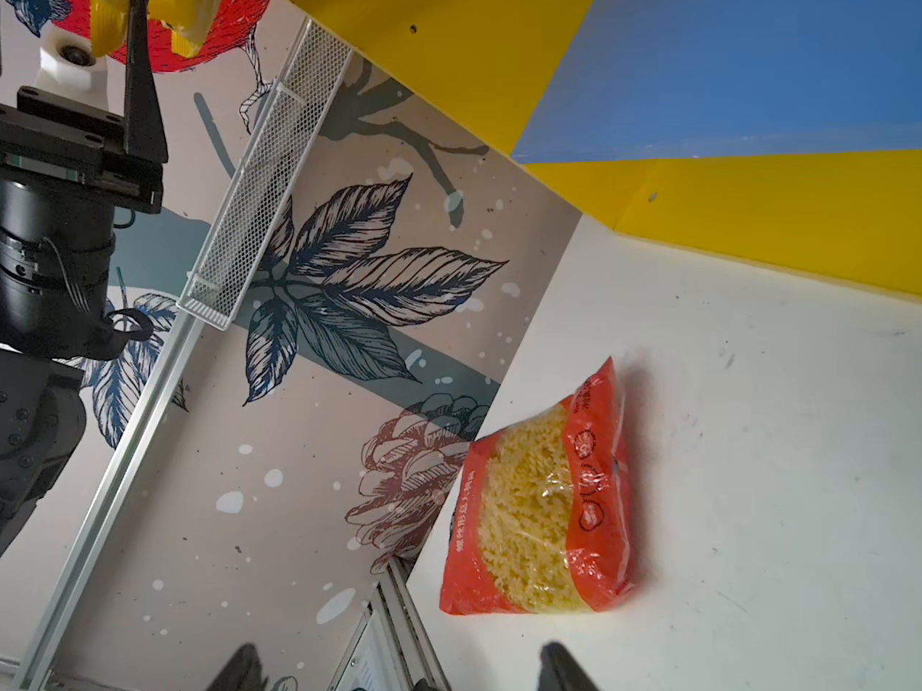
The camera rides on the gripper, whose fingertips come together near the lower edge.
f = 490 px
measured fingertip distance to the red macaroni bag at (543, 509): 31.8 centimeters.
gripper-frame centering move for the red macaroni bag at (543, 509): 11.8 centimeters to the right, 16.9 centimeters down.
